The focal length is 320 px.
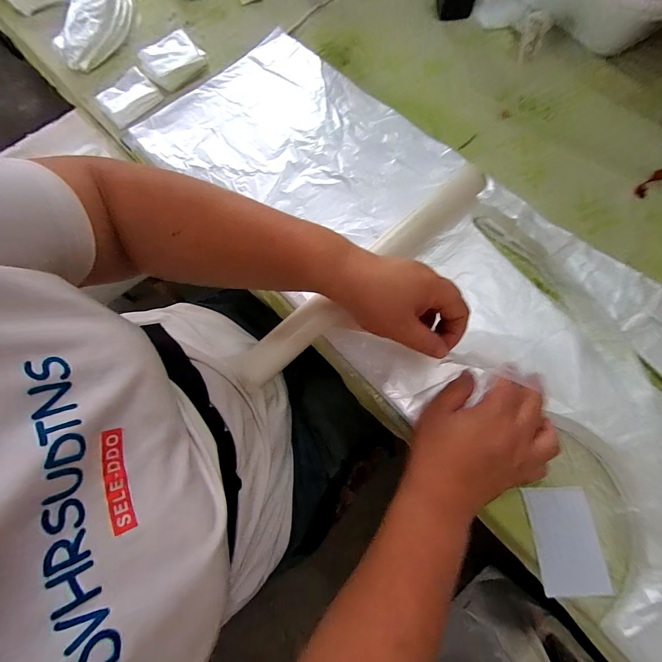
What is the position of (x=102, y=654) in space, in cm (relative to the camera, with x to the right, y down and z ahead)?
(-10.5, 14.9, 14.5)

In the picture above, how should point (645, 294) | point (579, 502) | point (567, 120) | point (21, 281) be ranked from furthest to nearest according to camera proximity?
point (567, 120) > point (645, 294) > point (579, 502) > point (21, 281)

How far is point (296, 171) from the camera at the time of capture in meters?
0.443

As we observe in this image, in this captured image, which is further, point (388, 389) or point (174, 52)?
point (174, 52)

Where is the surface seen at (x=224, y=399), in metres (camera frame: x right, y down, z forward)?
(-0.108, 0.070, 0.322)

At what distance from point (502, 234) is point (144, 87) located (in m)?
0.598

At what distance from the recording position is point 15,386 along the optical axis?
0.168 m

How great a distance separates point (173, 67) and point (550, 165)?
1.933 ft

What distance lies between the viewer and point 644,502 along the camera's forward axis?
0.287 m

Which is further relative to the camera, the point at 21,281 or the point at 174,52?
the point at 174,52

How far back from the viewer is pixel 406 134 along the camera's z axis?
450 mm

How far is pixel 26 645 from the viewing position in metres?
0.135

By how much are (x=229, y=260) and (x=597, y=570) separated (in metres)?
0.436

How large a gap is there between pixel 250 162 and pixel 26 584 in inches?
18.48

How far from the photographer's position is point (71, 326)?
201 millimetres

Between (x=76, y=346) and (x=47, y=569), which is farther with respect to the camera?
(x=76, y=346)

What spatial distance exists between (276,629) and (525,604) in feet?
1.604

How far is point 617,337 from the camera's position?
32.8cm

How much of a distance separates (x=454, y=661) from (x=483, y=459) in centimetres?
64.6

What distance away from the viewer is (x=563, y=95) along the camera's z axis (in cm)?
47.5

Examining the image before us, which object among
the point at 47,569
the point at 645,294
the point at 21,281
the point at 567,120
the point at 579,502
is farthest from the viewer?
the point at 567,120

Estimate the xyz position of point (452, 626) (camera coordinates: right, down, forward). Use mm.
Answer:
(248, 603, 644)

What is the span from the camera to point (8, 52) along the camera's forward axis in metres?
1.544
